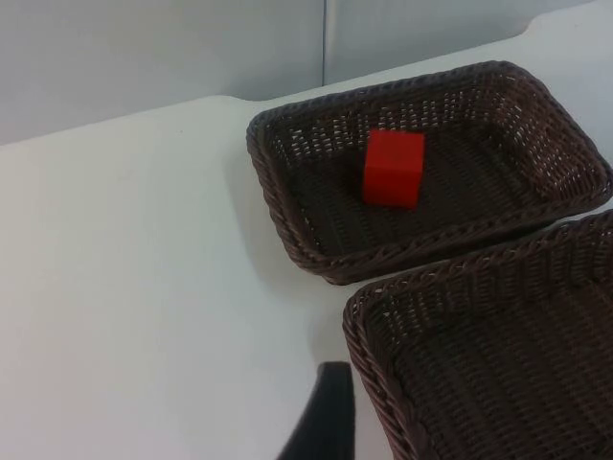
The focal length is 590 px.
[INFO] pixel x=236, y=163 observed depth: 23.9 in
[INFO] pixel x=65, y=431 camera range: 17.4 in
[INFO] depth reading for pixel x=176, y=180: 23.3 in
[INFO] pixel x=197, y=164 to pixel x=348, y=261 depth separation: 6.2 in
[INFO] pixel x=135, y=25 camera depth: 22.5 in
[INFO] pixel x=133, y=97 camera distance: 24.9 in
